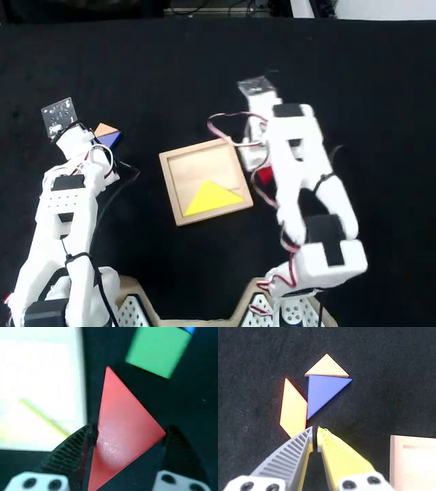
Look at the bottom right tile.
* **the blue triangle seen at [321, 392] distance from lens:** 16.4cm
* **camera depth of the point at [337, 448]:** 10.6cm
* **the point at [322, 484] distance to camera:** 15.7cm
* **sensor-to-point at [361, 434] distance:** 17.1cm
* **3D dist the point at [308, 401] to the blue triangle seen at [321, 392]:** 1.7cm
* **estimated depth of the point at [369, 437]:** 17.2cm
